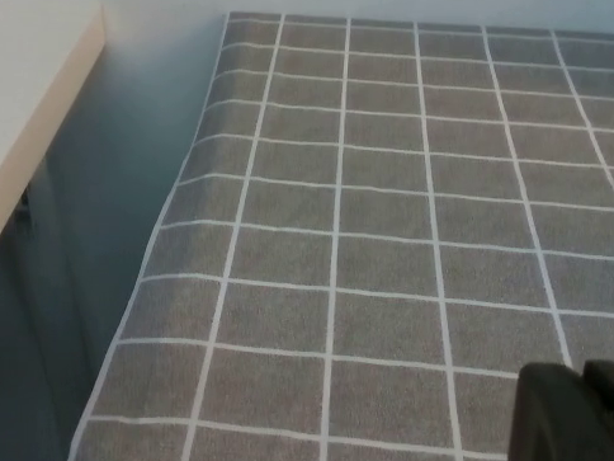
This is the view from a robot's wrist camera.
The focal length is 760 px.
Prompt: Would you say the point at x=53, y=145 is behind the point at x=572, y=445, depth-wise, from the camera's view?
(A) No
(B) Yes
Response: B

Prompt: How far does the point at x=85, y=438 sit from the point at x=477, y=305?
(A) 18.4 centimeters
(B) 30.4 centimeters
Response: A

Prompt: Estimate the true distance between the point at x=34, y=375 and the point at x=263, y=207.
(A) 55.1 centimeters
(B) 31.2 centimeters
(C) 97.3 centimeters
Response: A

Prompt: Measure how far the point at x=572, y=445 and the point at x=53, y=145 are from each other.
(A) 46.8 centimeters
(B) 31.1 centimeters
(C) 70.2 centimeters
(D) 105.4 centimeters
Response: C

Prompt: Depth to the point at x=334, y=227, please.
(A) 73.9 centimeters
(B) 40.5 centimeters
Response: B

